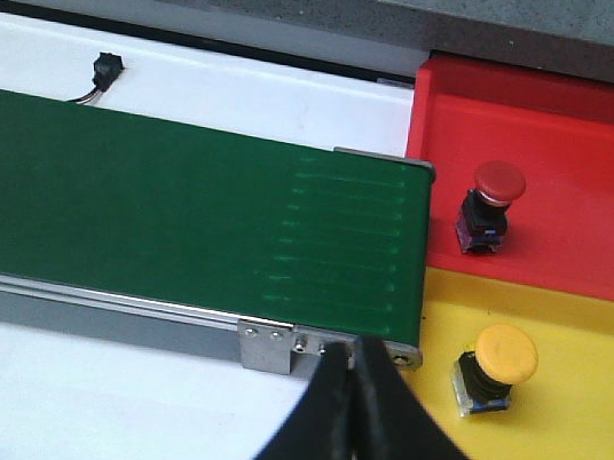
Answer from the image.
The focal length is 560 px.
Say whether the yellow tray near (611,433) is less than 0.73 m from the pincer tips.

Yes.

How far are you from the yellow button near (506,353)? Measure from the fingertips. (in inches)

9.4 in.

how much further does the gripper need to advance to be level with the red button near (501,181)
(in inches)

11.8 in.

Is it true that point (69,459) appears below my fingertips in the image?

Yes.

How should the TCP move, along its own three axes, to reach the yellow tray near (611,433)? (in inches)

6.8 in right, 7.7 in down and 8.6 in forward.

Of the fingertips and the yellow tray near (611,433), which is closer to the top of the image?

The fingertips.

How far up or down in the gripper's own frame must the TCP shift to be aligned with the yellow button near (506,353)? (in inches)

4.5 in down.

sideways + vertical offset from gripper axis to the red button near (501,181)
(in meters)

0.104 m right and 0.040 m down.

